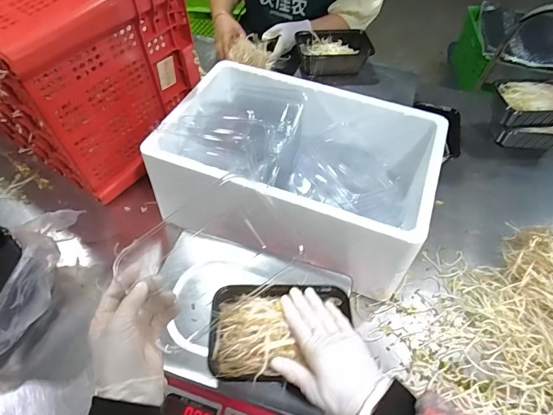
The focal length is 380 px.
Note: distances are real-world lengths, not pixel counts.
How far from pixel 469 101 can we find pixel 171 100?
87.1 centimetres

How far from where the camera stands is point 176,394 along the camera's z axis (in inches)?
20.09

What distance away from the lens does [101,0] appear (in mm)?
572

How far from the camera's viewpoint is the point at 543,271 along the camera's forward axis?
67.8 cm

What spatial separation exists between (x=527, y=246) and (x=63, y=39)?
869 mm

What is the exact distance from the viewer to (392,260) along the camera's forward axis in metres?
0.589

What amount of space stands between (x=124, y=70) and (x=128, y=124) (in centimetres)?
11.1

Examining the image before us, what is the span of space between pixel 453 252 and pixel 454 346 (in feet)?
0.658

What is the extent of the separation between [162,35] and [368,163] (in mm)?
482

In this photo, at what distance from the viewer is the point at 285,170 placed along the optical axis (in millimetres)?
733

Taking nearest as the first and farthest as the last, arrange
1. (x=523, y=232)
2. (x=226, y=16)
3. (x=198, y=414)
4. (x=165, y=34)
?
1. (x=198, y=414)
2. (x=165, y=34)
3. (x=523, y=232)
4. (x=226, y=16)

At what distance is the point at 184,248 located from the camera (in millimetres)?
618

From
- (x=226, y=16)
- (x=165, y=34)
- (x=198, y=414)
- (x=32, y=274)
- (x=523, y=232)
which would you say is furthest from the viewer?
(x=226, y=16)

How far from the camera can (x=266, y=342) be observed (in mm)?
445

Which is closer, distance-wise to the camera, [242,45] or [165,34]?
[165,34]

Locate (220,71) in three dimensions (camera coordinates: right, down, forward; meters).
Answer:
(-0.117, -0.286, 0.788)

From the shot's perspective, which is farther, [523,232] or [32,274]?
[523,232]

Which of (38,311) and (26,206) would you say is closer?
(38,311)

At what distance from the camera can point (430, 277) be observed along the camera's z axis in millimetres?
721

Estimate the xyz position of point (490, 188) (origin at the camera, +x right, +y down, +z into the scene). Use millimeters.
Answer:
(534, -46, 937)

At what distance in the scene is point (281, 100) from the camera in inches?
31.45

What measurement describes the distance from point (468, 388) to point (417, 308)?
144 mm

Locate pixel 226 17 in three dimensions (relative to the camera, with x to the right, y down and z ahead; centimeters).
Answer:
(-13.8, -52.2, 103.4)
